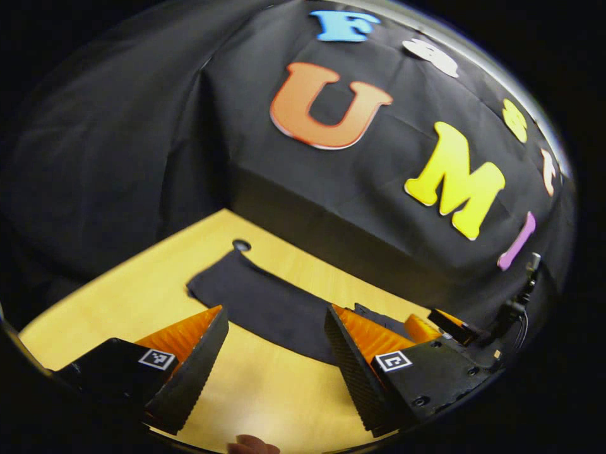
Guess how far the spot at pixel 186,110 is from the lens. 18.1 inches.
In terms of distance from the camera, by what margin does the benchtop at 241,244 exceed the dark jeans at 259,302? 6.4 inches.
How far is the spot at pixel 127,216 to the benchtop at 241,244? 17.2 inches.
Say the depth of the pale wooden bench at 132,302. 8.0 inches.
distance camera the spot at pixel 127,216 19.3 inches.
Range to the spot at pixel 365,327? 4.2 inches.
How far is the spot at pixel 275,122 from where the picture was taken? 19.7 inches.
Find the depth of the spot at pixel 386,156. 19.6 inches.
